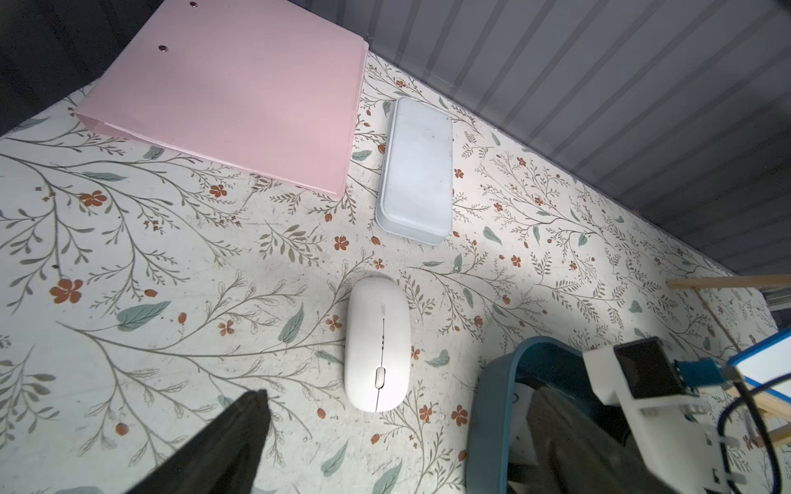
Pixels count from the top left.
Along where the gripper points, the separation between its tips and the white mouse is 0.11 m.
Relative to my fingers, the white mouse is on my left.
